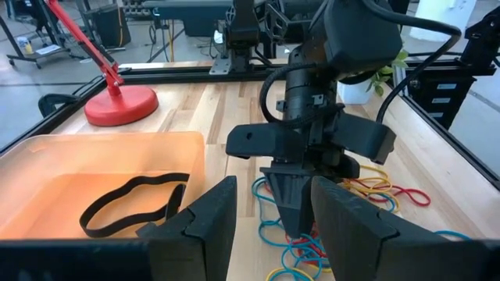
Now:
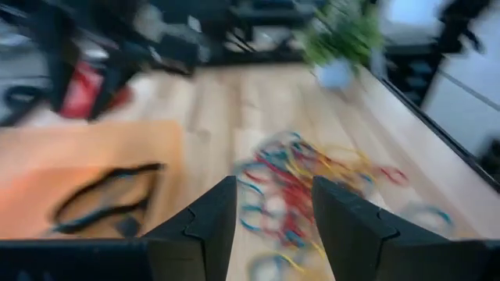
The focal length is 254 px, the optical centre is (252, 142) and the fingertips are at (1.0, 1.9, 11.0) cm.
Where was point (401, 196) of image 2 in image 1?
[424, 217]
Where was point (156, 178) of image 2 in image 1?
[178, 188]
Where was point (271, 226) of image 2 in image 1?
[290, 242]
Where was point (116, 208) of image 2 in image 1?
[140, 216]
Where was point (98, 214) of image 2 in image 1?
[123, 221]
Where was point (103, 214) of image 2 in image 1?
[129, 221]
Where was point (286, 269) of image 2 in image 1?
out of view
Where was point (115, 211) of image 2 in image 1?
[140, 219]
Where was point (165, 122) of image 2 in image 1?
[188, 133]
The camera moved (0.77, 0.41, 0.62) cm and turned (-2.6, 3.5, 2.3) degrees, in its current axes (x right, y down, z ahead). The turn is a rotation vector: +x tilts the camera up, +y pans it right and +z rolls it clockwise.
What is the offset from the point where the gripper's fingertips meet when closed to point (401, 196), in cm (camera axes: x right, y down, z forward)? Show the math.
In image 1: (424, 217)
Lens distortion: small
Corrected for the turn = (424, 217) rotated by (2.6, -3.5, -2.3) degrees = (403, 196)
Parallax in x = 403 - 401 = 2 px, too small to triangulate
Depth by eye: about 30.4 cm
Right of the camera: about 18.1 cm
Down from the camera: about 6.5 cm
Offset = (right, down, depth) - fingertips = (18.1, 6.5, 30.4) - (1.0, 1.9, 11.0) = (17.1, 4.6, 19.4) cm
Between the fingers? no
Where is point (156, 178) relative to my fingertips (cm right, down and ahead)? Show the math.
In image 1: (178, 188)
Lens distortion: small
Corrected for the turn = (178, 188) rotated by (2.6, -3.5, -2.3) degrees = (163, 180)
Parallax in x = 163 - 156 = 7 px, too small to triangulate
Depth by eye: about 33.9 cm
Right of the camera = (x - centre x) * depth / focal length = (156 - 252) * 33.9 / 254 = -12.8 cm
Down from the camera = (y - centre y) * depth / focal length = (178 - 142) * 33.9 / 254 = 4.8 cm
Offset = (right, down, depth) - fingertips = (-12.8, 4.8, 33.9) - (1.0, 1.9, 11.0) = (-13.8, 2.9, 22.9) cm
Between the fingers? no
